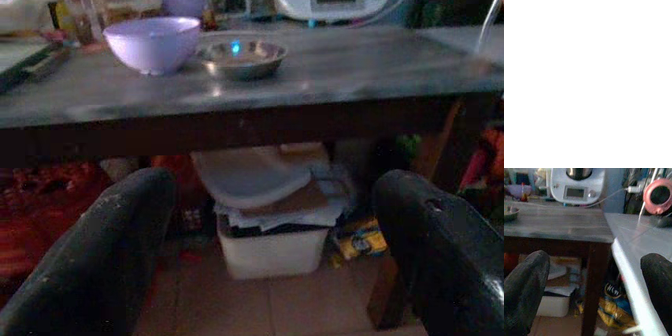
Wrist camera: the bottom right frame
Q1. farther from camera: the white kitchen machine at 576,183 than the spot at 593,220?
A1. yes

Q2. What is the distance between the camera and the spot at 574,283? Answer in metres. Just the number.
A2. 0.861

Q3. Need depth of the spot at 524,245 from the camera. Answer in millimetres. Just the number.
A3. 406

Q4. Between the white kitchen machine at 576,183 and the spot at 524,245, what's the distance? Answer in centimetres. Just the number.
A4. 46.3

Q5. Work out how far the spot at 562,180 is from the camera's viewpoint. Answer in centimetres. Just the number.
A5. 71.6

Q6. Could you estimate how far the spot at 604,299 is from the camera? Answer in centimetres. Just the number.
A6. 81.0

